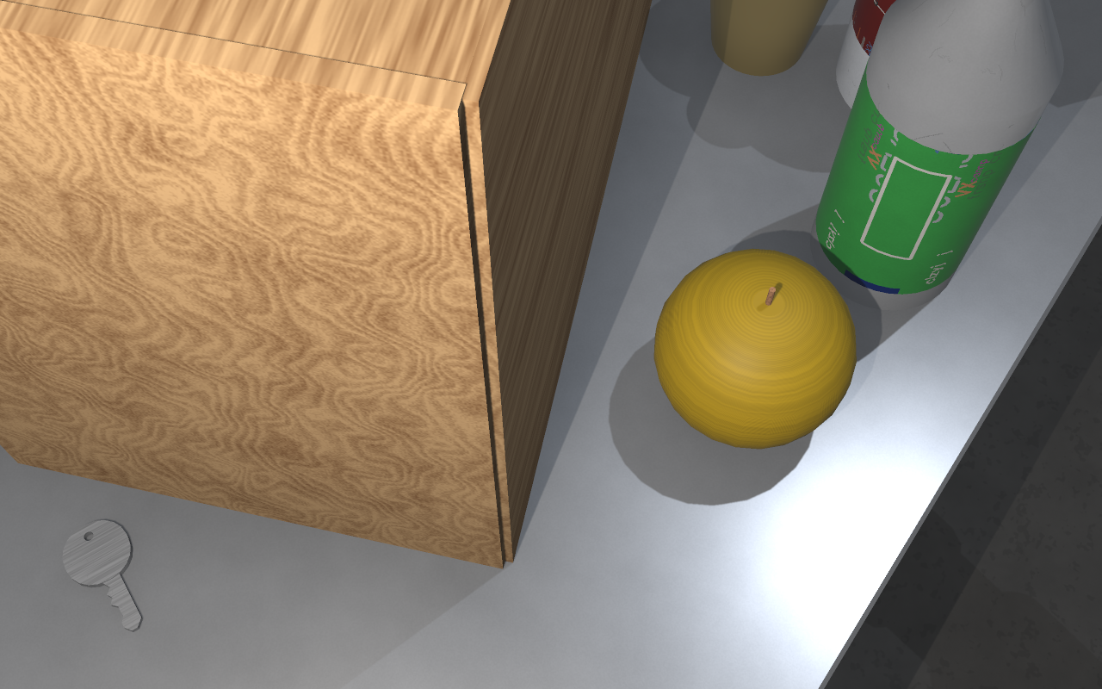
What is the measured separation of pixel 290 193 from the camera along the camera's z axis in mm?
300

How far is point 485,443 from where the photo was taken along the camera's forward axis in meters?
0.409

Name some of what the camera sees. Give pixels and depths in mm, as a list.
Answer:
- key [103,565]: 520 mm

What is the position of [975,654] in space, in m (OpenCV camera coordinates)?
(0.389, 0.284, 1.149)

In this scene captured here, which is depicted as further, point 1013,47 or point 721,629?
point 721,629

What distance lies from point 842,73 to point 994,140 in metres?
0.177

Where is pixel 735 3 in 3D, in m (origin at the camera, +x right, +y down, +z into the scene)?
(0.088, -0.163, 0.601)

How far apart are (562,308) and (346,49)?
0.263m

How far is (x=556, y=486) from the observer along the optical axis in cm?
54.1

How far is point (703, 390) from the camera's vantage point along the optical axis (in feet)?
1.639

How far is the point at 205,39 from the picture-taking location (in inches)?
10.48

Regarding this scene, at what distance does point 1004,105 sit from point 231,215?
28.7 cm

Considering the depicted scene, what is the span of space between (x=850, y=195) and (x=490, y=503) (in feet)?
0.679

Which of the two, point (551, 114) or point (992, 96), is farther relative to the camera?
point (992, 96)

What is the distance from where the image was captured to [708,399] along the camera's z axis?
500mm

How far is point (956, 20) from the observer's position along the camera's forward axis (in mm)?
445

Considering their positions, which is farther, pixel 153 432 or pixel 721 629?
pixel 721 629

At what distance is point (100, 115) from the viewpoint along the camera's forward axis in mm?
289
